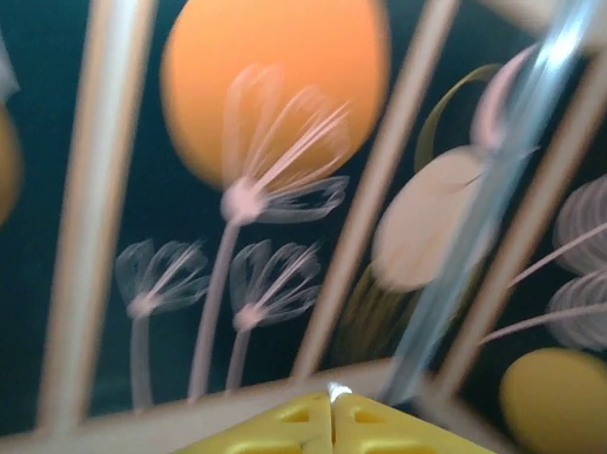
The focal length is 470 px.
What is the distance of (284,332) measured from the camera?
0.672 m

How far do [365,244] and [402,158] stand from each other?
5.31 inches

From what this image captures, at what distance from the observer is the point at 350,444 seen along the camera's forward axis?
69 millimetres

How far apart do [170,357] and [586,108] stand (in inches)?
26.83

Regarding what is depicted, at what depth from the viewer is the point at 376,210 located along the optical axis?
663 millimetres

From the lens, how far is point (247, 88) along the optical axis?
47.3cm

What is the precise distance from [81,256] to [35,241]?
43 mm

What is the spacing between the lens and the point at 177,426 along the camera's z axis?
0.632 m

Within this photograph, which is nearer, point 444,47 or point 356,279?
point 444,47

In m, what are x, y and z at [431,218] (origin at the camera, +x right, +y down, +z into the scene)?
(0.208, -0.013, 0.747)

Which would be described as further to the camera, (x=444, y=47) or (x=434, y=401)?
(x=434, y=401)

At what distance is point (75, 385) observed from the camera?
1.691ft

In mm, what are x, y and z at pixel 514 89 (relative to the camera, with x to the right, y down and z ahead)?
(328, -213, 714)

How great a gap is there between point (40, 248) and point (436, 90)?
50.3 centimetres

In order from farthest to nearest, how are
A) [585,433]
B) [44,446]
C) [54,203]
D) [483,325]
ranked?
[483,325]
[585,433]
[44,446]
[54,203]

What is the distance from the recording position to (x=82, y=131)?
1.342 ft

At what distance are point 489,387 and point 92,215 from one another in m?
0.677

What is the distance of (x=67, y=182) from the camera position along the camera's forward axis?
420mm

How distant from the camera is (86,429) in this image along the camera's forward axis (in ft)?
1.804

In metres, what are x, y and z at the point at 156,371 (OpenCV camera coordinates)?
(-0.181, 0.178, 0.571)

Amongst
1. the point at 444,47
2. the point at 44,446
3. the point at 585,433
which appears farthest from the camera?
the point at 585,433

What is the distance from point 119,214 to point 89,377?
0.661 ft

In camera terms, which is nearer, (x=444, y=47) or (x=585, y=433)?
(x=444, y=47)
